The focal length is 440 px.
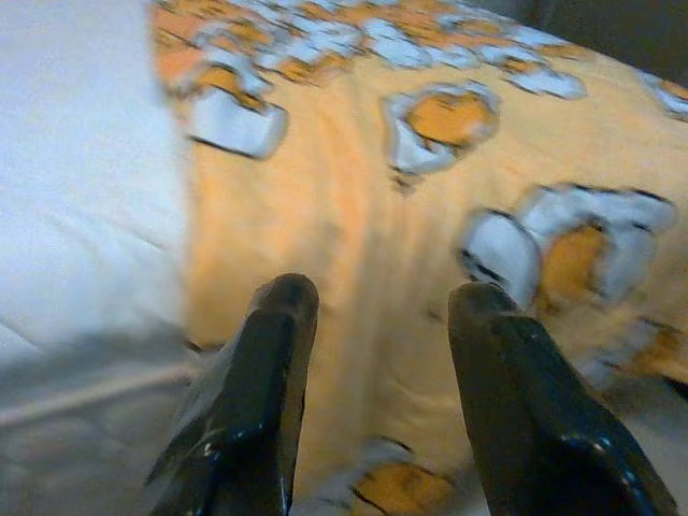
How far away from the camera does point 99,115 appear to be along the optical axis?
0.498 meters

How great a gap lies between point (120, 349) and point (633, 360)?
0.728 metres

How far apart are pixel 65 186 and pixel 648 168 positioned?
647mm

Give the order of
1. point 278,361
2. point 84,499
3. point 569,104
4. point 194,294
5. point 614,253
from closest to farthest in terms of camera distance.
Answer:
point 278,361 → point 194,294 → point 84,499 → point 614,253 → point 569,104

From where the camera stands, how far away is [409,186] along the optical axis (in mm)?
427

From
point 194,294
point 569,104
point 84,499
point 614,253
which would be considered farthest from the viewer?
point 569,104

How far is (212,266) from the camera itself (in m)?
0.350

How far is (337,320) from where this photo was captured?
0.393 metres

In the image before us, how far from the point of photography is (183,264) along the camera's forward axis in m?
0.359

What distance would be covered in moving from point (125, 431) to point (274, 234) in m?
0.219

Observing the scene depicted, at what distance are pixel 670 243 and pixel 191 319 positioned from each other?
57.5 centimetres

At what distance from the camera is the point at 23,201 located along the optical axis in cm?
37.9

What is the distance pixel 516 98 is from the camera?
60.3 centimetres

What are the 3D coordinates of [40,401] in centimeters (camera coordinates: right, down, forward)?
(-23.6, 10.8, 33.8)

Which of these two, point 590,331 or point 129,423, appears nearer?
point 129,423

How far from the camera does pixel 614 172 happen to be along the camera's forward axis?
519 mm

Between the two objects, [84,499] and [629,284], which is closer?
[84,499]

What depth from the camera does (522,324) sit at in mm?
76

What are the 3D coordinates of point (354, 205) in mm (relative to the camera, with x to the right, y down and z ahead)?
(6, -50, 401)

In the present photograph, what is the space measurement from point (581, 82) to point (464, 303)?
29.23 inches

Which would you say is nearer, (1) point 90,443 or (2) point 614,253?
(1) point 90,443

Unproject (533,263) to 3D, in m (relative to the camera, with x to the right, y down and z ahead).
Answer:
(0.194, 0.003, 0.457)

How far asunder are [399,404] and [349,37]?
0.607m
